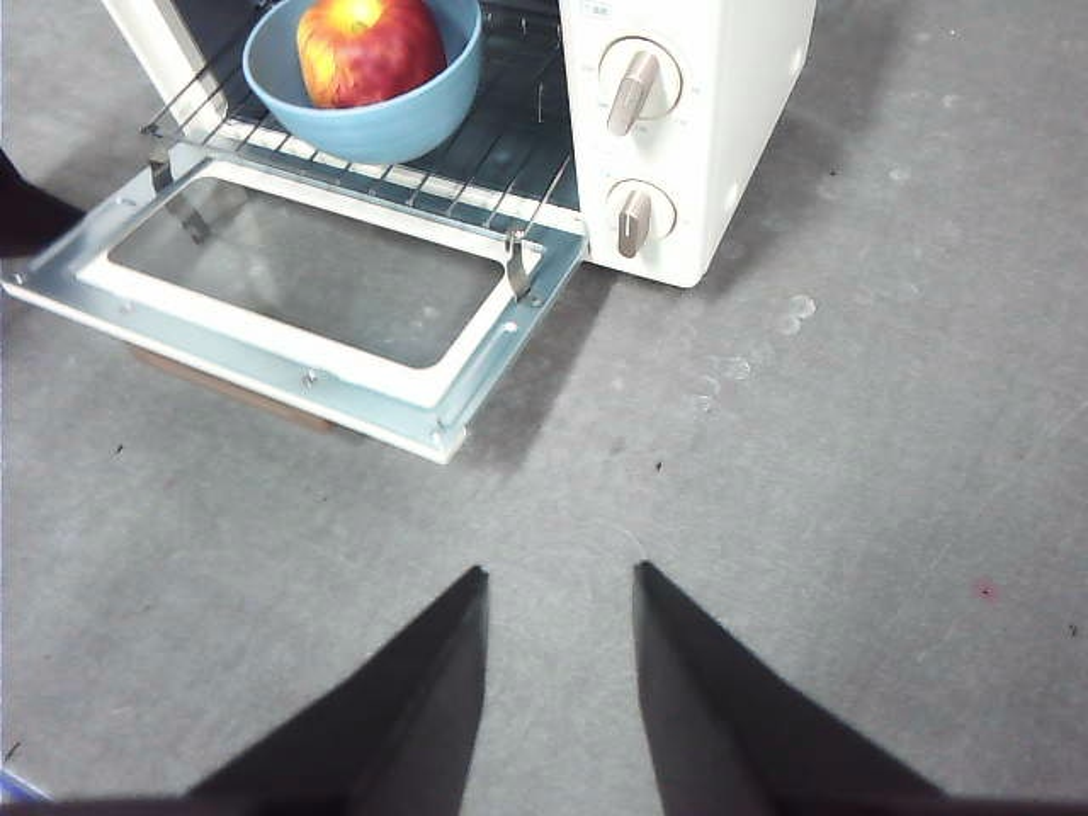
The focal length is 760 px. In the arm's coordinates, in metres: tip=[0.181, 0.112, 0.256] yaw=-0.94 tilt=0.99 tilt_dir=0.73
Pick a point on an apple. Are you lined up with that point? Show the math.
Apple: pixel (371, 50)
Spot straight below the gripper: (643, 810)
Gap right in the picture ≈ -0.101 m
Gap up in the picture ≈ 0.301 m
Picture right, in the arm's axes = (cos(yaw), sin(yaw)) = (cos(-0.94), sin(-0.94)) = (0.590, -0.808)
Picture up, in the arm's axes = (-sin(yaw), cos(yaw)) = (0.808, 0.590)
Move = gap right · picture right + gap up · picture up = -0.101 · (0.590, -0.808) + 0.301 · (0.808, 0.590) = (0.184, 0.259) m
New position = tip + move = (0.181, 0.112) + (0.184, 0.259) = (0.365, 0.371) m
Distance to move = √(0.184² + 0.259²) = 0.318 m
Lined up (within 0.02 m)? 0.318 ≥ 0.02, so no
